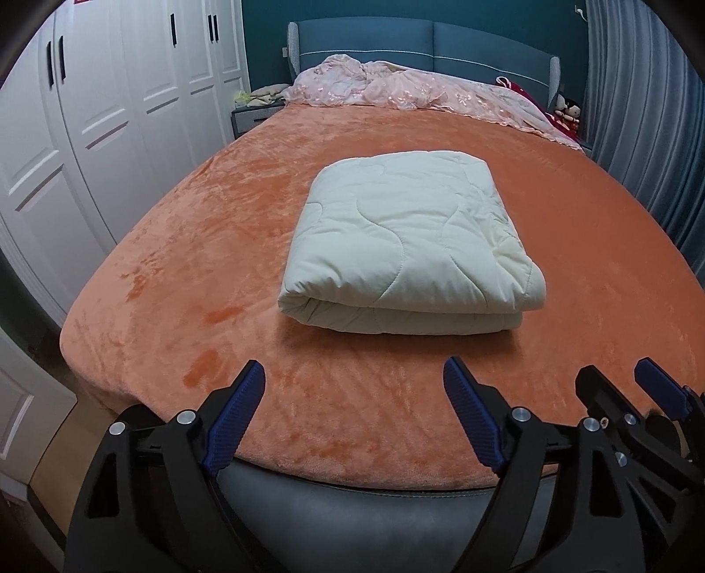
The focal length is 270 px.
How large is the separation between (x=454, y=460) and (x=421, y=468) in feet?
0.10

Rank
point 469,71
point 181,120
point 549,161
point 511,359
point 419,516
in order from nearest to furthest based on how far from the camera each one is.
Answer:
1. point 419,516
2. point 511,359
3. point 549,161
4. point 181,120
5. point 469,71

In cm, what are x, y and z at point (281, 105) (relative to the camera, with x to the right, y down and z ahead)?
(-47.1, -119.8, 145.2)

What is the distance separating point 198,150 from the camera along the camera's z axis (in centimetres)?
130.1

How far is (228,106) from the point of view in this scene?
4.847ft

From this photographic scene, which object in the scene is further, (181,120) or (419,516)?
(181,120)

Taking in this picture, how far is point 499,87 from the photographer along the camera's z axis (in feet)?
3.55

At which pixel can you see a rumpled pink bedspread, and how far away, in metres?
[396, 90], 1.110 metres

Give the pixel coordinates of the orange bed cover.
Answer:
(185,274)

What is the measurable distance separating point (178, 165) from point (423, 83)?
4.564 feet

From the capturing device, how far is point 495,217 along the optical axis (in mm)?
252

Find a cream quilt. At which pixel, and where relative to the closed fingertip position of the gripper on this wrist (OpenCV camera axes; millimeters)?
(406, 247), offset (45, -68, 92)

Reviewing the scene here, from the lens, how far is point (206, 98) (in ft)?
3.96

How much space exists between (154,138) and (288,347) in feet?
4.50

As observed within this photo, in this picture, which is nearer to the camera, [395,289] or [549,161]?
[395,289]

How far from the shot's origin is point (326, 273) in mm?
219

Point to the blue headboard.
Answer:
[422,47]

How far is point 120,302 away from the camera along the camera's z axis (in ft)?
0.98

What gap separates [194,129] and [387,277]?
5.469 ft

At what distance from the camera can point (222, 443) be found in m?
0.07

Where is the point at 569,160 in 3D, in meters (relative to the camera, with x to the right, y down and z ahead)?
(0.944, -0.553, 0.806)
